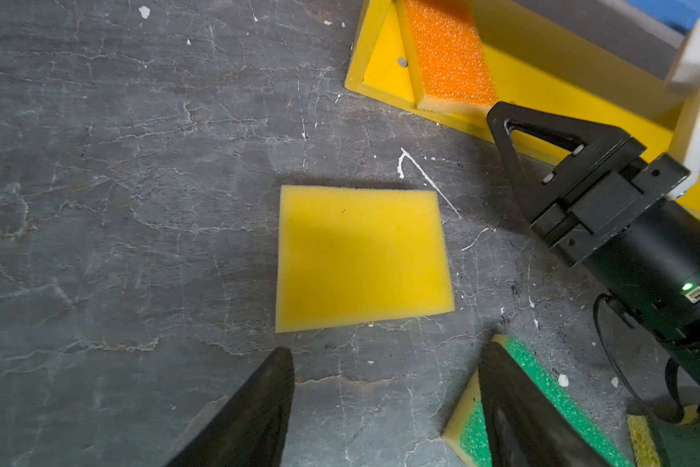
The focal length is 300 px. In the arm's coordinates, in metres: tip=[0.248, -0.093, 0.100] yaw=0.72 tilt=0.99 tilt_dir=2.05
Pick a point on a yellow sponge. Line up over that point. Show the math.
Yellow sponge: pixel (363, 264)
Spot straight below the gripper: (330, 367)
Gap right in the picture ≈ 0.008 m
Gap up in the picture ≈ 0.047 m
Picture right, in the arm's axes = (cos(yaw), sin(yaw)) = (cos(0.72), sin(0.72)) = (0.752, 0.659)
Picture up, in the arm's axes = (-sin(yaw), cos(yaw)) = (-0.659, 0.752)
Move = gap right × picture right + gap up × picture up = 0.008 × (0.752, 0.659) + 0.047 × (-0.659, 0.752) = (-0.025, 0.041) m
New position = tip + move = (0.248, -0.093) + (-0.025, 0.041) = (0.223, -0.052) m
Length of the move = √((-0.025)² + 0.041²) = 0.048 m
Lined up to begin with (within 0.02 m)? 0.048 ≥ 0.02, so no
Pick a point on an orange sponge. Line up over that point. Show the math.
Orange sponge: pixel (450, 75)
Spot straight below the gripper: (330, 367)
Gap right in the picture ≈ 0.074 m
Gap up in the picture ≈ 0.195 m
Picture right, in the arm's axes = (cos(yaw), sin(yaw)) = (cos(0.72), sin(0.72)) = (0.752, 0.659)
Picture up, in the arm's axes = (-sin(yaw), cos(yaw)) = (-0.659, 0.752)
Move = gap right × picture right + gap up × picture up = 0.074 × (0.752, 0.659) + 0.195 × (-0.659, 0.752) = (-0.073, 0.195) m
New position = tip + move = (0.248, -0.093) + (-0.073, 0.195) = (0.175, 0.102) m
Length of the move = √((-0.073)² + 0.195²) = 0.208 m
Lined up to begin with (within 0.02 m)? 0.208 ≥ 0.02, so no
